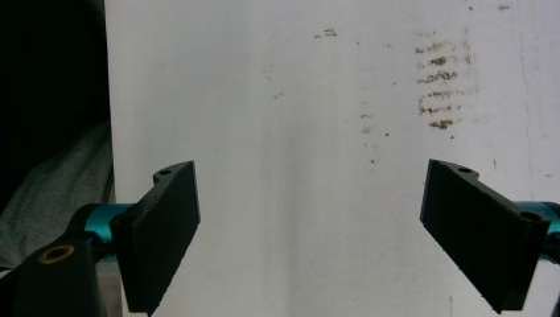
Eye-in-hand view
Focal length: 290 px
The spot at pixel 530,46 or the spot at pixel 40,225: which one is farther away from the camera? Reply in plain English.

the spot at pixel 40,225

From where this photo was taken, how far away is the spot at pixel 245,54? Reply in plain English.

It's 208 millimetres away.

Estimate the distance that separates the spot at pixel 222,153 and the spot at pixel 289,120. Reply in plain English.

They're about 54 millimetres apart.

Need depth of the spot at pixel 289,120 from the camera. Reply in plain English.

207 millimetres from the camera.

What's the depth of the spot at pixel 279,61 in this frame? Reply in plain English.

207 millimetres.

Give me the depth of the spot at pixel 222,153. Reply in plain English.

Close to 208 millimetres.

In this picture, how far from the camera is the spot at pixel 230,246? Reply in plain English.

It's 208 millimetres away.

